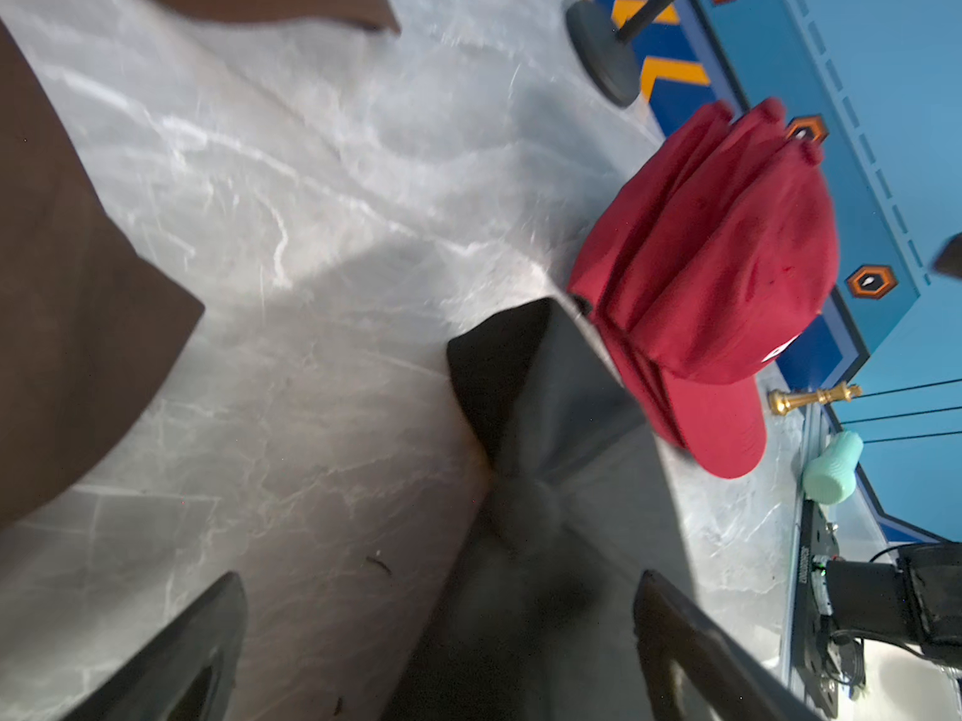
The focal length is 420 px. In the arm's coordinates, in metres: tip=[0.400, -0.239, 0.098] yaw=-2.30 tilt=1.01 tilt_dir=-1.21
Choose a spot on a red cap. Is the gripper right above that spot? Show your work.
Red cap: pixel (707, 263)
Where the gripper would land: (315, 572)
Offset right in the image ≈ 0.199 m
Offset up in the image ≈ 0.155 m
Image right, in the arm's axes = (cos(yaw), sin(yaw)) = (cos(-2.30), sin(-2.30)) = (-0.666, -0.746)
Image up, in the arm's axes = (-sin(yaw), cos(yaw)) = (0.746, -0.666)
Move = offset right · image right + offset up · image up = 0.199 · (-0.666, -0.746) + 0.155 · (0.746, -0.666) = (-0.017, -0.252) m
New position = tip + move = (0.400, -0.239) + (-0.017, -0.252) = (0.383, -0.491) m
Length of the move = √((-0.017)² + (-0.252)²) = 0.253 m
Lined up (within 0.02 m)? 0.253 ≥ 0.02, so no
